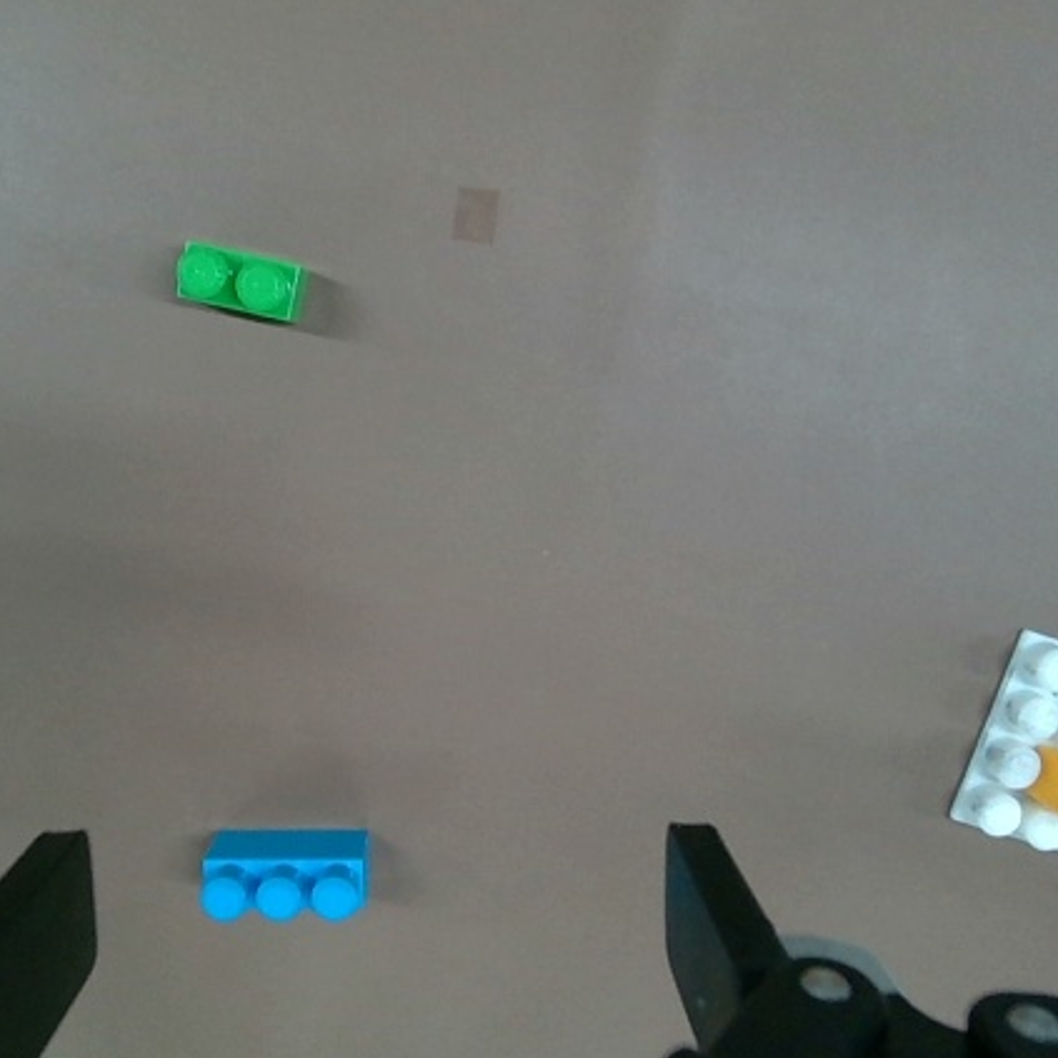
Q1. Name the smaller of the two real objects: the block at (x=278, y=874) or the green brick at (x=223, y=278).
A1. The green brick

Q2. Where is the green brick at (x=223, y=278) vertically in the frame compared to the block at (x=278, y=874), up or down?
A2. Up

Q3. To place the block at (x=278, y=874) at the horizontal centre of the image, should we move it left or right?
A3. Right

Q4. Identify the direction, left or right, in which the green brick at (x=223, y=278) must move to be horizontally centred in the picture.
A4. Right

